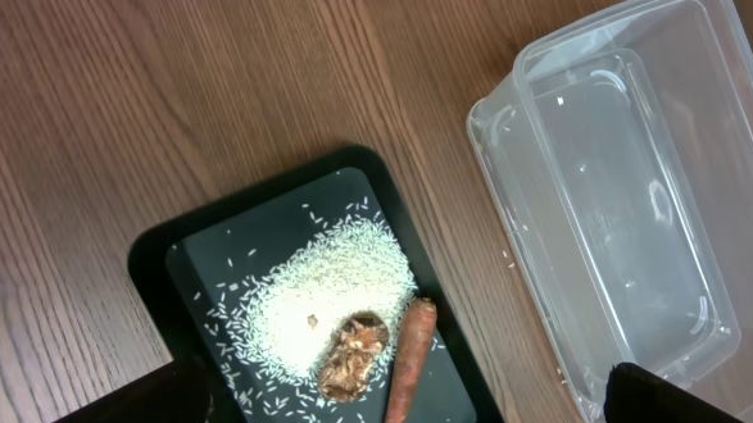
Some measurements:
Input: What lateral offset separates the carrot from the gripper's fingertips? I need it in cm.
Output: right by 0.9
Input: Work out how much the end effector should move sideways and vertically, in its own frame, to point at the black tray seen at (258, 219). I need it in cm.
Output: left by 11.7, down by 6.1
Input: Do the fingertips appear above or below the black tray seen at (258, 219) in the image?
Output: Below.
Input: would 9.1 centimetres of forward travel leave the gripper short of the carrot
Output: Yep.
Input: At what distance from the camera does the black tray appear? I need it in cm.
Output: 32.3
